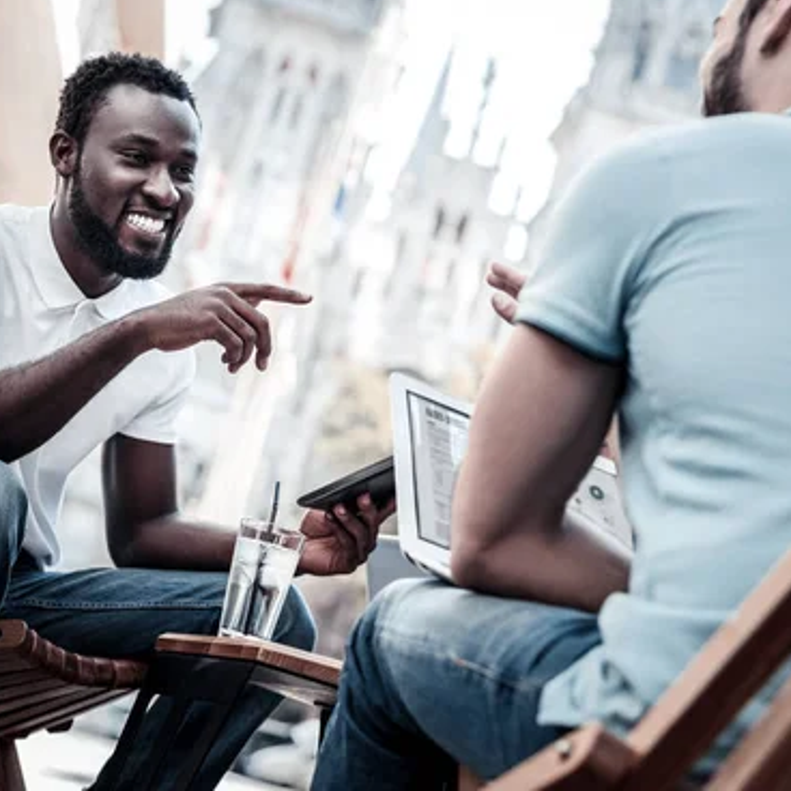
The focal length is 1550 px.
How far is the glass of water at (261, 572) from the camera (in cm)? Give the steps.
Opposite edges: (273, 525), (249, 637)
True size ≈ 14.6 cm
Apparent size = √((273 − 249)² + (637 − 525)²) = 115 px
Depth = focal length × true size / apparent size = 1550 × 14.6 / 115 = 196.8 cm
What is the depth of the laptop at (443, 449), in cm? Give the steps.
Opposite edges: (394, 475), (616, 475)
True size ≈ 24.0 cm
Apparent size = 616 − 394 = 222 px
Depth = focal length × true size / apparent size = 1550 × 24.0 / 222 = 167.6 cm
